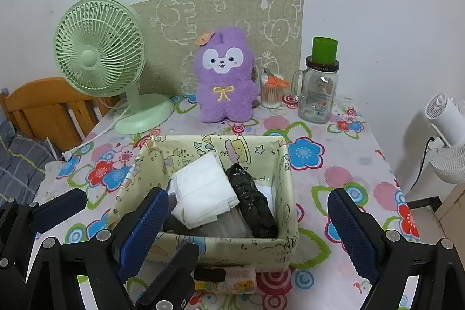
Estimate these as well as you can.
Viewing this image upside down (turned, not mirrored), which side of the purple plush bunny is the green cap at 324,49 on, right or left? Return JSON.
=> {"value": "left"}
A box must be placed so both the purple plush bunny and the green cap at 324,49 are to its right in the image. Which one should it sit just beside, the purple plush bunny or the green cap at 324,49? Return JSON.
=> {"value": "the purple plush bunny"}
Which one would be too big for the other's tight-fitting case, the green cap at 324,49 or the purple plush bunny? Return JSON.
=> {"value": "the purple plush bunny"}
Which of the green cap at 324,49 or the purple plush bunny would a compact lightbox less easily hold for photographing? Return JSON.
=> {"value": "the purple plush bunny"}
